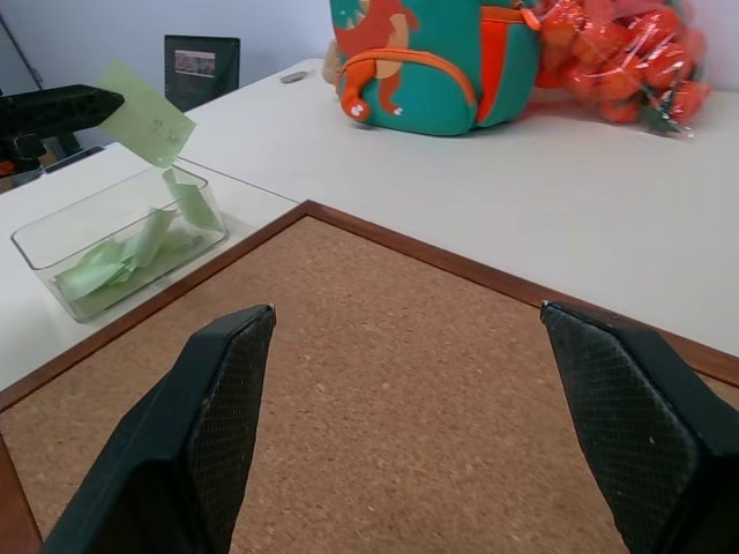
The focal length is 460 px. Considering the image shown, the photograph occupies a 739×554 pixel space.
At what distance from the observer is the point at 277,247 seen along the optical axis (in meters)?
0.36

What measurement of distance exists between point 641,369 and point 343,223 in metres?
0.32

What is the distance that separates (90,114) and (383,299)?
0.24 meters

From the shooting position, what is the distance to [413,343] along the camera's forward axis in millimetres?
261

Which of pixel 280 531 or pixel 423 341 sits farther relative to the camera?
pixel 423 341

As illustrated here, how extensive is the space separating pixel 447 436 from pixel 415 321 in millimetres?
79

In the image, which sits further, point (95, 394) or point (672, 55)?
point (672, 55)

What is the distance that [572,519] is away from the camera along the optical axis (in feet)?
0.58

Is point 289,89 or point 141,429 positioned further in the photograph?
point 289,89

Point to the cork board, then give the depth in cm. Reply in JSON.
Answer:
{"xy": [403, 394], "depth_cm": 23.5}

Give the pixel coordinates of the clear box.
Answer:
(116, 242)

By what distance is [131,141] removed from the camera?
0.34 meters

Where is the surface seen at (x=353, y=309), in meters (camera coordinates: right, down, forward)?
(-0.006, 0.020, 0.291)

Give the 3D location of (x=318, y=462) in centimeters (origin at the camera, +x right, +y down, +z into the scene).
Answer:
(-2.2, 8.7, 21.4)

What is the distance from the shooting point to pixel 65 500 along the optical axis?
21.8 centimetres

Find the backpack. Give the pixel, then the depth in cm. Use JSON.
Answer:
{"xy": [432, 57], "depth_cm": 44.3}

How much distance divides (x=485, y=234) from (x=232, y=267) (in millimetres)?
195

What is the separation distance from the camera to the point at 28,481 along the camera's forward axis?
22.9 centimetres

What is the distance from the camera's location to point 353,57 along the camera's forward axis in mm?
512

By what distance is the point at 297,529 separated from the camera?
19.1cm
